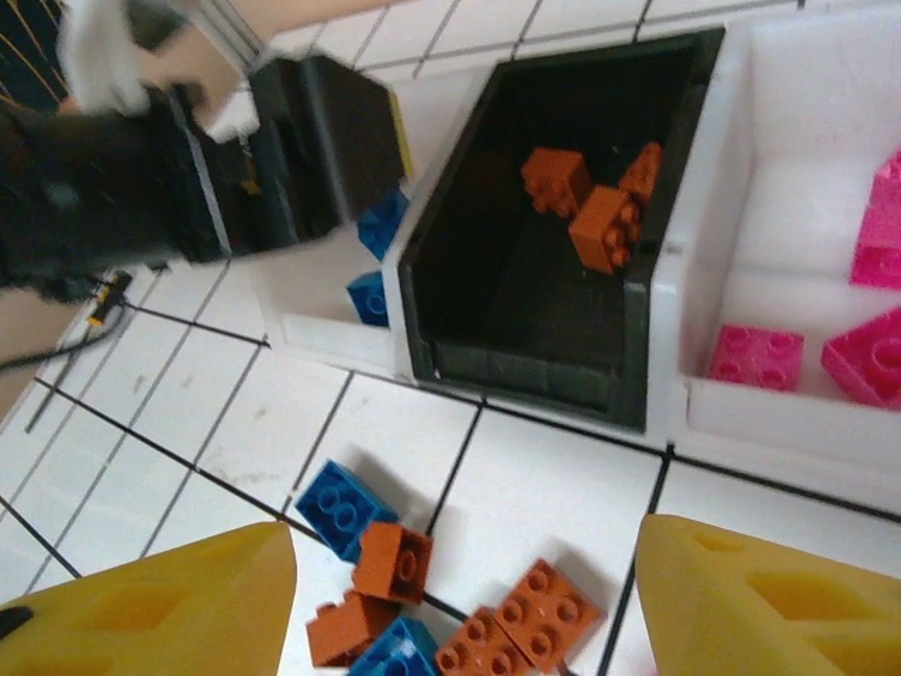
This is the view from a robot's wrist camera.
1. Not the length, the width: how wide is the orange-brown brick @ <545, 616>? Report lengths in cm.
Probably around 3.1cm.
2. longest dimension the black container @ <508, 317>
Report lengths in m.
I'd put the black container @ <508, 317> at 0.178m.
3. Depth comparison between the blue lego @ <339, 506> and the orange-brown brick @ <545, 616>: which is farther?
The blue lego, it's more distant.
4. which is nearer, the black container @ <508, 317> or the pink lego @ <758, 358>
The pink lego, I think.
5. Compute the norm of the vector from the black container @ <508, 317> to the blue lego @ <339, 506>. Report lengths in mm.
Close to 138mm.
